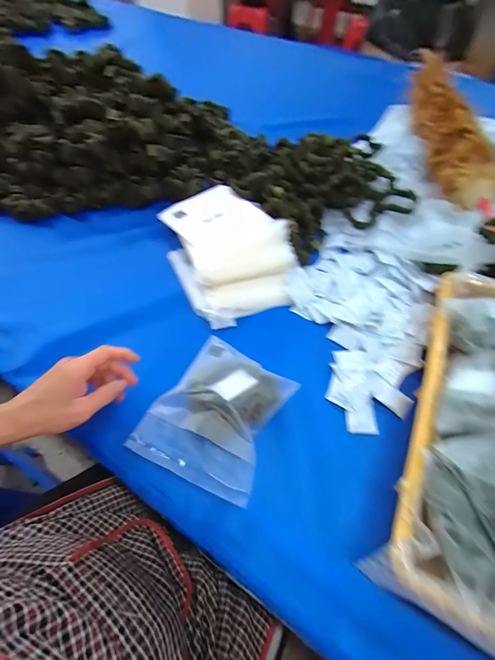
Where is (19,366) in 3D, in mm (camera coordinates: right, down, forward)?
(-301, 50, 369)

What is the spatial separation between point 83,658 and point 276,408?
272 mm

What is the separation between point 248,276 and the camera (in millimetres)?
456

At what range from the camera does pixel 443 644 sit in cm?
24.3

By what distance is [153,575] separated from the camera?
355 millimetres

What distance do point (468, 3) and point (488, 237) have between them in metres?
2.430

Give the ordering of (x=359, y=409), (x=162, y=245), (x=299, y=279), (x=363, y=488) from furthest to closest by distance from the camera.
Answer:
1. (x=162, y=245)
2. (x=299, y=279)
3. (x=359, y=409)
4. (x=363, y=488)

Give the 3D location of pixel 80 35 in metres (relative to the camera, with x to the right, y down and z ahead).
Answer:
(-0.689, -1.199, 1.249)

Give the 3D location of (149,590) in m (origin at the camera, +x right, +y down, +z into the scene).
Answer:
(-0.118, 0.312, 0.325)

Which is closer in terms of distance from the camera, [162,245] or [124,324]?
[124,324]

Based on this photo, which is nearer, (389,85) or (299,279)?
(299,279)

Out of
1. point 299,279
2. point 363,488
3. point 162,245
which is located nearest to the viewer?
point 363,488

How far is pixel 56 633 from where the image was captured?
8.36 inches

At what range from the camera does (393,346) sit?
1.369ft

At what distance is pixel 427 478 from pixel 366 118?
1307 millimetres

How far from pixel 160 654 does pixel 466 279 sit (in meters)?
0.586

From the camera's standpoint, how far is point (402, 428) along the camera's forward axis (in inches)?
14.13

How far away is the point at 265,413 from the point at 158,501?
150 millimetres

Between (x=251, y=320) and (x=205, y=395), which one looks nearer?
(x=205, y=395)

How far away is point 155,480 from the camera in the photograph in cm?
31.0

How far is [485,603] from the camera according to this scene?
0.224 meters

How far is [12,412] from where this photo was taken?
259 mm

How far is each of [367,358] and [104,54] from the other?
804 millimetres
